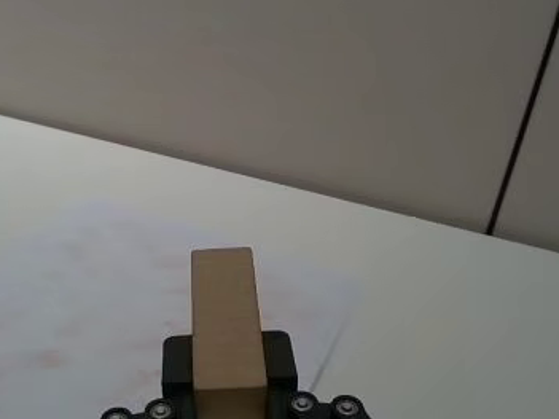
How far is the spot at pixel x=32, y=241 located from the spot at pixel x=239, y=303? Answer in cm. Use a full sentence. The spot at pixel x=239, y=303 lies at a distance from the spot at pixel x=32, y=241 of about 27.3 centimeters.
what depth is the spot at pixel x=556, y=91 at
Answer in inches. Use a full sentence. The spot at pixel x=556, y=91 lies at roughly 16.0 inches from the camera.
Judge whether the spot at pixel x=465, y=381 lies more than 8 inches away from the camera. Yes.
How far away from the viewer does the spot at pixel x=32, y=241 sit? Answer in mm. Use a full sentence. From the lens, the spot at pixel x=32, y=241 is about 398 millimeters away.
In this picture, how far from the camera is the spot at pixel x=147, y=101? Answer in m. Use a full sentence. The spot at pixel x=147, y=101 appears at a camera distance of 0.503 meters.
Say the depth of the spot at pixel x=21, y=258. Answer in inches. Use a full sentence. The estimated depth of the spot at pixel x=21, y=258 from the camera is 15.0 inches.
